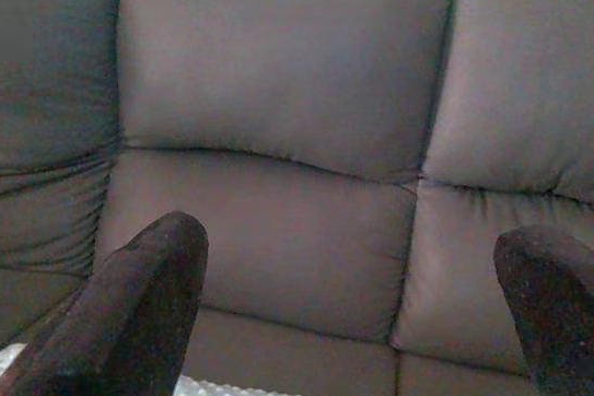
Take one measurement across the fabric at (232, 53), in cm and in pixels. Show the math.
Real size ≈ 49.4 cm
Edge pixels: (120, 45), (436, 70)
Apparent size = sqrt((436 - 120)^2 + (70 - 45)^2) = 317 px
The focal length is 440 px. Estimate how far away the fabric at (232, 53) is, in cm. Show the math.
Distance from the camera = focal length * real size / apparent size = 440 * 49.4 / 317 = 68.6 cm
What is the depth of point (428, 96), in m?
0.64
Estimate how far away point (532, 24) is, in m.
0.58
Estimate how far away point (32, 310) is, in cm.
66.6
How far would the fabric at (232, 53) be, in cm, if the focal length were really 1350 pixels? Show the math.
Distance from the camera = focal length * real size / apparent size = 1350 * 49.4 / 317 = 210.4 cm
